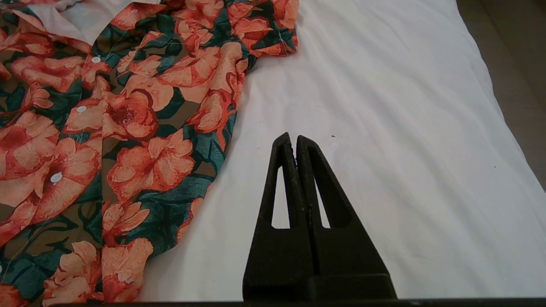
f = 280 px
* **depth to the shirt located at x=128, y=115:** 35.7 centimetres.
* **the spot at x=404, y=165 camera distance:** 30.6 centimetres.
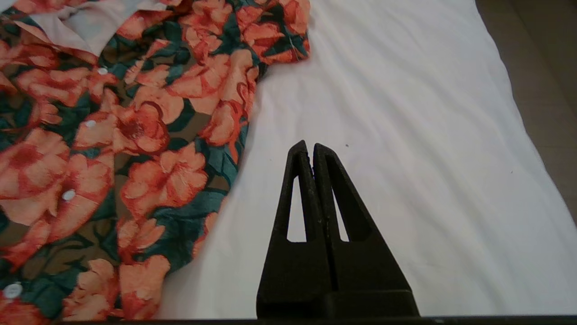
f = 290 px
* **depth to the shirt located at x=135, y=136:** 36.7 centimetres.
* **the spot at x=519, y=165 camera distance:** 32.8 centimetres.
